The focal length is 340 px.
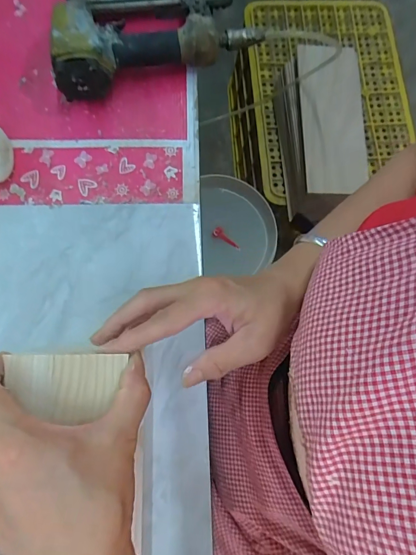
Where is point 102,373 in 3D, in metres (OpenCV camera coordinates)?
(-0.074, 0.067, 0.241)

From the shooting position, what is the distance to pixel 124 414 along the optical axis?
221 millimetres

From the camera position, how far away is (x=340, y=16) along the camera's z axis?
887mm

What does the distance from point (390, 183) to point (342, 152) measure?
44.6 cm

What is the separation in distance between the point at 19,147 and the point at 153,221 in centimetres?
19.1

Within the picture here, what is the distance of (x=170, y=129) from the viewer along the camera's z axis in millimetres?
408

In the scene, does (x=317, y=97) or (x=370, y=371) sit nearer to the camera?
(x=370, y=371)

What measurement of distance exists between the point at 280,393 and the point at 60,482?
0.725 ft

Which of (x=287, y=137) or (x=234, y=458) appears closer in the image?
(x=234, y=458)

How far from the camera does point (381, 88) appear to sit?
2.875 feet

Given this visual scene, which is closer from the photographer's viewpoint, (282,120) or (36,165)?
(36,165)

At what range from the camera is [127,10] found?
1.365ft

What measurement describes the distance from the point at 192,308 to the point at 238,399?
166mm

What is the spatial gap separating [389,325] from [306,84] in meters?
0.647

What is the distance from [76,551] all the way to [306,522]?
23.7cm

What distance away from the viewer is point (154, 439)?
352mm

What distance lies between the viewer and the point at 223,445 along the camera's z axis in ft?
1.269

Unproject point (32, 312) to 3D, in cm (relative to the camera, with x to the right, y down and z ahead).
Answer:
(-18.6, 3.7, 36.0)

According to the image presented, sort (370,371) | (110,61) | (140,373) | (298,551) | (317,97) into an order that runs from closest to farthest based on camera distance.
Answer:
(370,371) → (140,373) → (298,551) → (110,61) → (317,97)

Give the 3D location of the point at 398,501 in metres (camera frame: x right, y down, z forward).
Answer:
(0.087, 0.102, 0.164)

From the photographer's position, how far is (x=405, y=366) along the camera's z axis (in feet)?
0.548

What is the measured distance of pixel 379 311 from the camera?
186mm

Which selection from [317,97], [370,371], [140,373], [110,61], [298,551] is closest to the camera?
[370,371]
